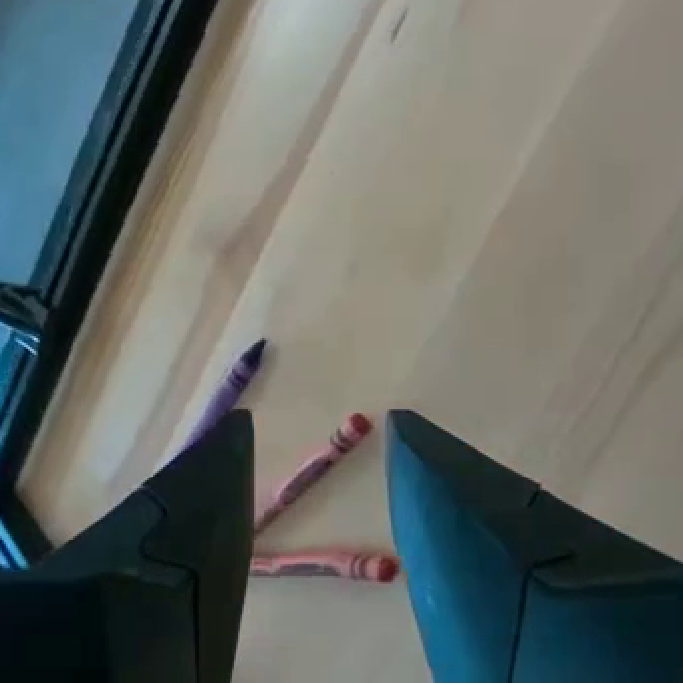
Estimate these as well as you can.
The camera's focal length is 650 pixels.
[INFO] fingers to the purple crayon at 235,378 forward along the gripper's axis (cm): 16.4
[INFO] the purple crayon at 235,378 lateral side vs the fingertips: left
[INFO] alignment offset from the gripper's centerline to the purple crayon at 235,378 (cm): left: 2.5, down: 6.1
